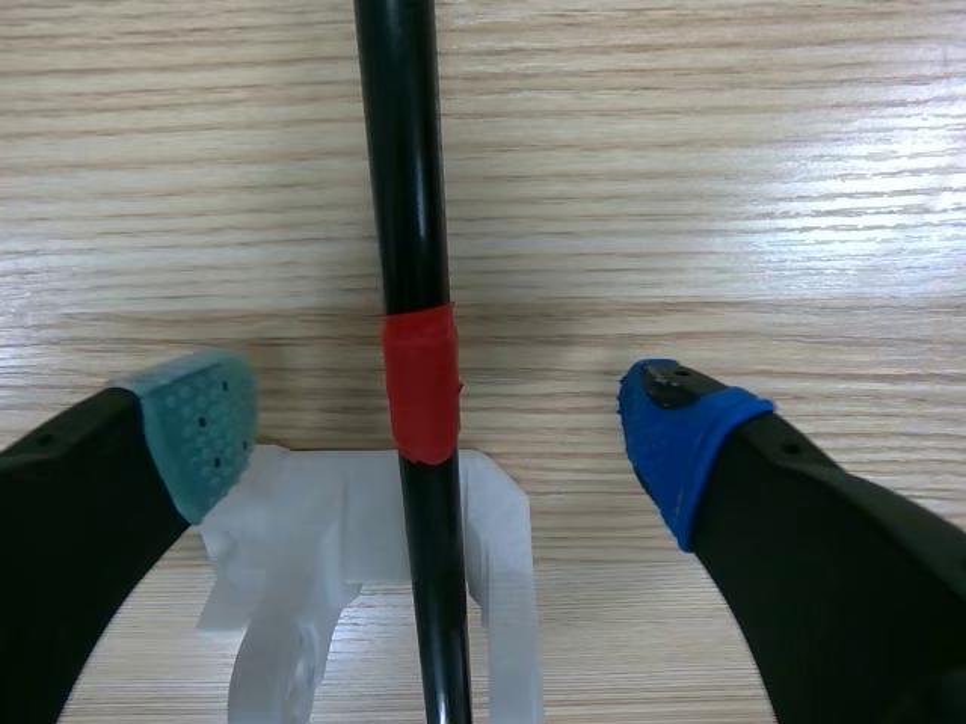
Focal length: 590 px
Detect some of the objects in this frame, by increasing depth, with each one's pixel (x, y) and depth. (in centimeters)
- black rod: [396, 38], 8.9 cm
- white plastic holder: [299, 537], 13.6 cm

